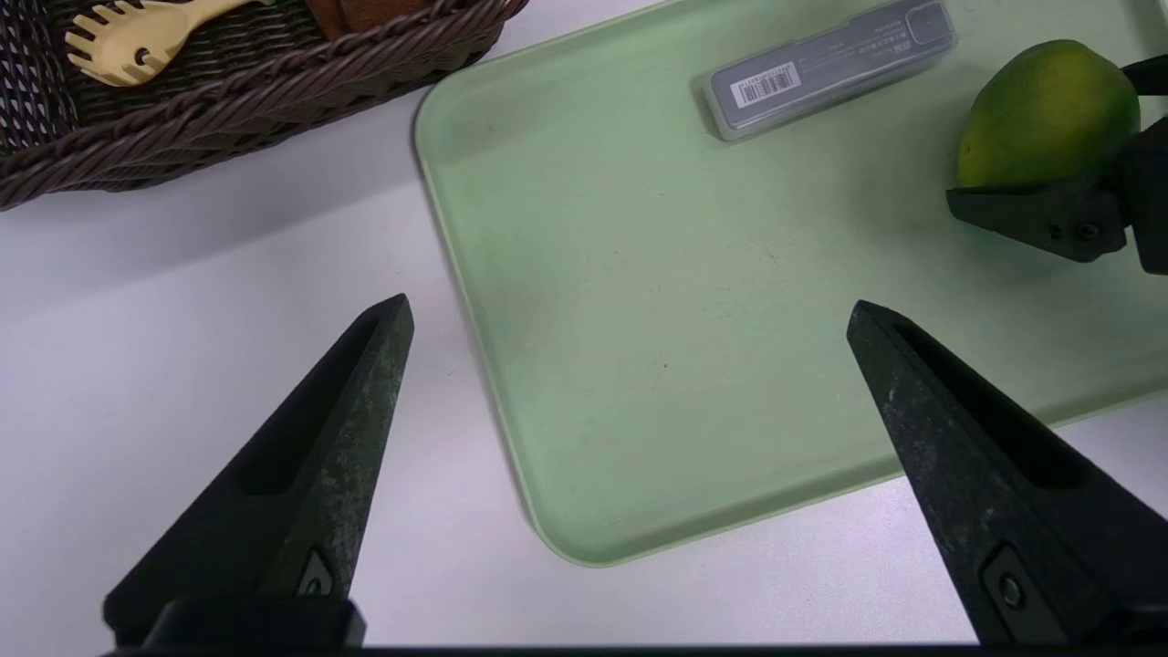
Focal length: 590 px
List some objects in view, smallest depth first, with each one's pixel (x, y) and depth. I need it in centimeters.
- brown wicker basket: [255, 77], 22.6 cm
- gray plastic case: [899, 39], 29.5 cm
- green tray: [660, 307], 31.1 cm

